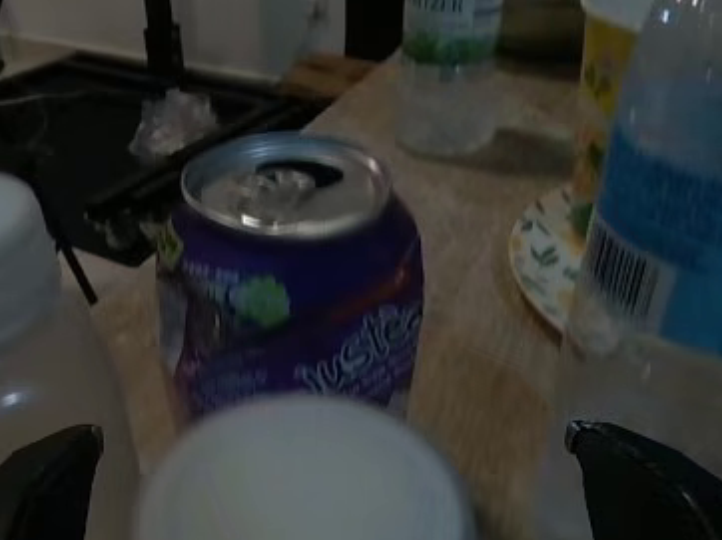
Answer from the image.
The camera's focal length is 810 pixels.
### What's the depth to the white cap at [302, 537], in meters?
0.09 m.

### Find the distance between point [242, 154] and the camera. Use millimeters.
198 mm.

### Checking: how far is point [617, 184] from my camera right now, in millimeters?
162 mm.

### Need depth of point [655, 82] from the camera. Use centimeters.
15 cm.

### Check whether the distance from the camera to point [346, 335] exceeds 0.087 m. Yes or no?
Yes.

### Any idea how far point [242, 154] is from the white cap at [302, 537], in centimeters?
13 cm.

